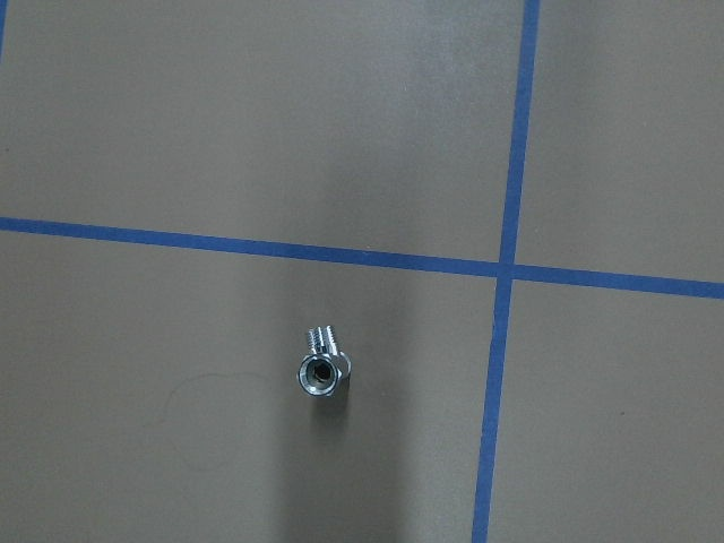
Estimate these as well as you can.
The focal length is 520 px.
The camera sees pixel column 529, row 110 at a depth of 0.345 m.
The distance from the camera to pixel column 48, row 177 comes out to 0.394 m.
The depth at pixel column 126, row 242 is 0.385 m.
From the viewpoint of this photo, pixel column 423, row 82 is 0.356 m away.
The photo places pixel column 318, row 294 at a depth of 0.363 m.
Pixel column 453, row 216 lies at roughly 0.351 m from the camera.
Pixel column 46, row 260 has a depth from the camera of 0.393 m.
